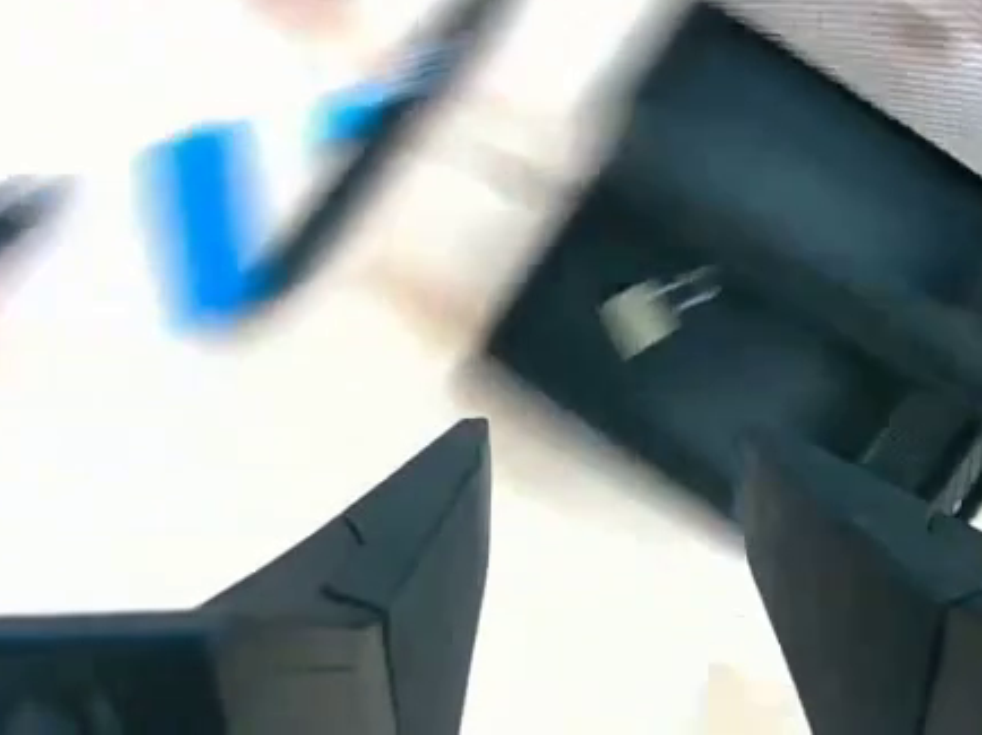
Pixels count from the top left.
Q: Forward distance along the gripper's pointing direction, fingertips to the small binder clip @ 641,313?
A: 3.5 inches
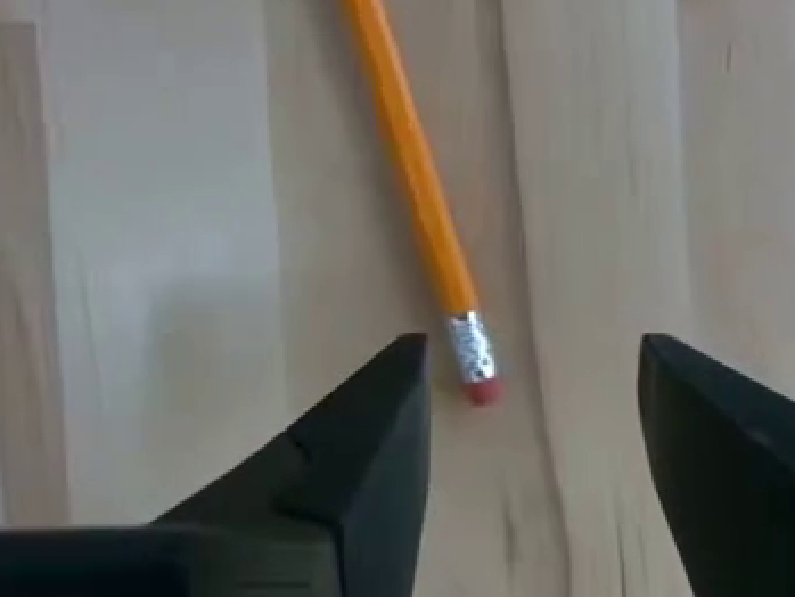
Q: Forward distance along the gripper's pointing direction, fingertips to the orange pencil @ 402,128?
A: 2.2 inches
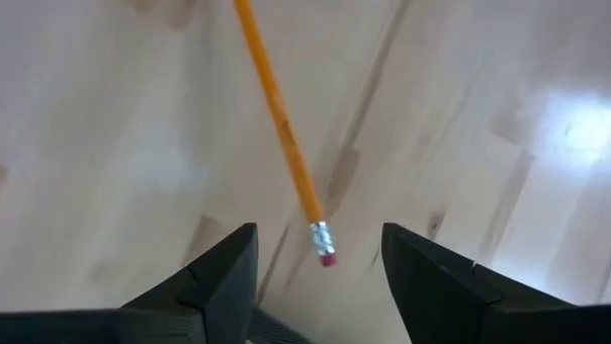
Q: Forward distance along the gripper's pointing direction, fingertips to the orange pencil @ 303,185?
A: 2.8 inches
